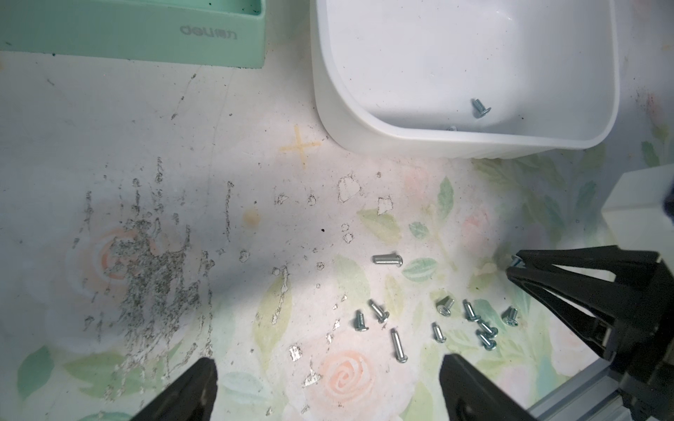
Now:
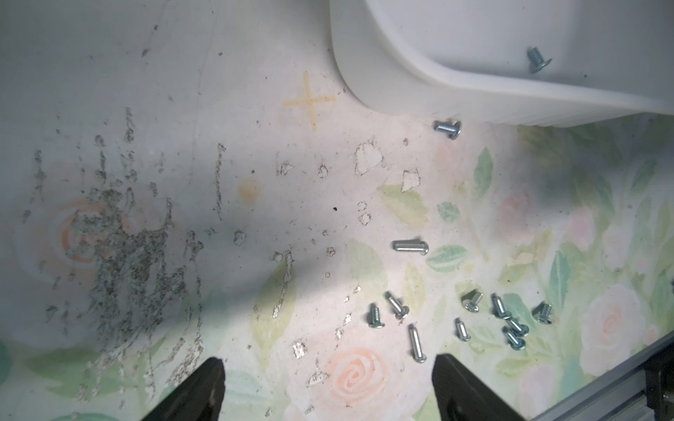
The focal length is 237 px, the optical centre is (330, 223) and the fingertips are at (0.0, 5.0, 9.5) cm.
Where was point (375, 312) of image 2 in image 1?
[360, 318]
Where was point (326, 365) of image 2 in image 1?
[319, 367]
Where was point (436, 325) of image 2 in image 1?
[415, 328]
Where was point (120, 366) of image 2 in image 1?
[142, 369]
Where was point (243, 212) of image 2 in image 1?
[247, 235]
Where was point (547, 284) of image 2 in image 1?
[512, 291]
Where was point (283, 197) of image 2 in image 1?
[280, 222]
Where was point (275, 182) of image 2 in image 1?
[273, 210]
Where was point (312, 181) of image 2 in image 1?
[303, 208]
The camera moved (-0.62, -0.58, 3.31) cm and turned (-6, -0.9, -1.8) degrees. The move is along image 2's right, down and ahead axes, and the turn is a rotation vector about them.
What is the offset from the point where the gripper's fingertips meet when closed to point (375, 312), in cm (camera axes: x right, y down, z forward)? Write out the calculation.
Same point in image 1: (360, 318)
Lens distortion: small
With the camera's turn undone = (360, 318) rotated by (6, 0.9, 1.8) degrees = (360, 291)
Parallax in y = 291 − 312 = -21 px
Pixels from centre = 291 − 223 = 68 px
Depth = (focal length × move down − pixels from centre × move ahead) ÷ parallax = (237 × (-0.58) − 68 × 3.31) ÷ (-21) = (-137.46 − 225.08) ÷ (-21) = -362.54 ÷ (-21) = 17.3 cm
Right of the camera ≈ 3.3 cm
Down from the camera ≈ 6.1 cm
Offset = (right, down, depth) − fingertips = (3.3, 6.1, 17.3) − (0.0, 5.0, 9.5) = (3.3, 1.1, 7.8) cm
Would closing now pinch that exact spot? no
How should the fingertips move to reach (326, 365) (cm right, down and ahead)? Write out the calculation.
Same point in image 1: (319, 367)
Lens distortion: small
With the camera's turn undone = (319, 367) rotated by (6, 0.9, 1.8) degrees = (319, 335)
Parallax in y = 335 − 365 = -30 px
Pixels from centre = 335 − 223 = 112 px
Depth = (focal length × move down − pixels from centre × move ahead) ÷ parallax = (237 × (-0.58) − 112 × 3.31) ÷ (-30) = (-137.46 − 370.72) ÷ (-30) = -508.18 ÷ (-30) = 16.9 cm
Right of the camera ≈ -0.3 cm
Down from the camera ≈ 9.5 cm
Offset = (right, down, depth) − fingertips = (-0.3, 9.5, 16.9) − (0.0, 5.0, 9.5) = (-0.3, 4.5, 7.4) cm
Would closing now pinch that exact spot? no
